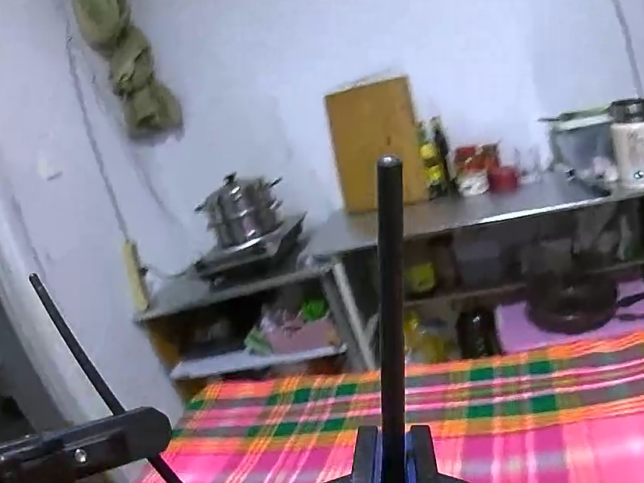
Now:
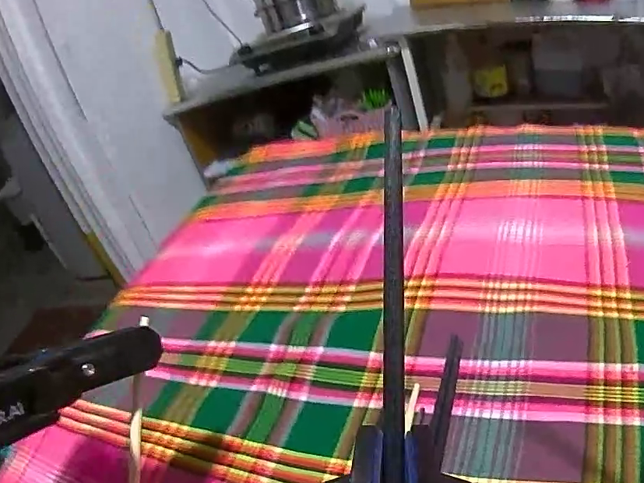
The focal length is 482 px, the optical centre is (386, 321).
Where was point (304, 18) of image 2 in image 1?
[249, 234]
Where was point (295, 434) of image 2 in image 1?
out of view
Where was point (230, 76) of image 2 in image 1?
[188, 289]
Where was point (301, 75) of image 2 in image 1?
[249, 291]
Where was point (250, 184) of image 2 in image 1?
[206, 421]
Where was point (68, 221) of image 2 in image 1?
[48, 404]
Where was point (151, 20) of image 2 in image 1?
[118, 229]
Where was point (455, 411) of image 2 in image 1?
out of view
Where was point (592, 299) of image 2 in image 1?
out of view
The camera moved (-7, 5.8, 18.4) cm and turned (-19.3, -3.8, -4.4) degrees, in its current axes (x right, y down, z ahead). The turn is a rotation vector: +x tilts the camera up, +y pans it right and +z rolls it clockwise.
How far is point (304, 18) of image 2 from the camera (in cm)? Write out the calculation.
In image 1: (249, 234)
Lens distortion: too large to triangulate
Depth ≈ 113.7 cm
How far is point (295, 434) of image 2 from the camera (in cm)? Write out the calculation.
In image 1: out of view, so can't triangulate
Depth ≈ 27.9 cm
